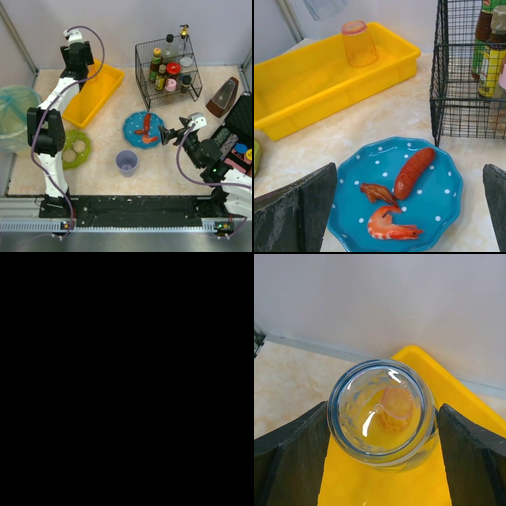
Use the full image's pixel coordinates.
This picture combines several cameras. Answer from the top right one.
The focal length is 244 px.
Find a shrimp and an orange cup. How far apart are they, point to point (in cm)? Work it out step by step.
Shrimp: pixel (391, 226), depth ≈ 31.1 cm
Orange cup: pixel (359, 43), depth ≈ 59.6 cm
Difference across the image ≈ 36.1 cm
Depth difference = 59.6 - 31.1 = 28.5 cm
Distance = sqrt(difference across the image^2 + depth difference^2) = sqrt(36.1^2 + 28.5^2) = 46.0 cm
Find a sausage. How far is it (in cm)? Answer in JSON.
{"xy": [414, 172], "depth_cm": 35.1}
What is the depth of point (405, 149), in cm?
41.0
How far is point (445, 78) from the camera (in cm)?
49.0
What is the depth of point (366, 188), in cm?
34.8
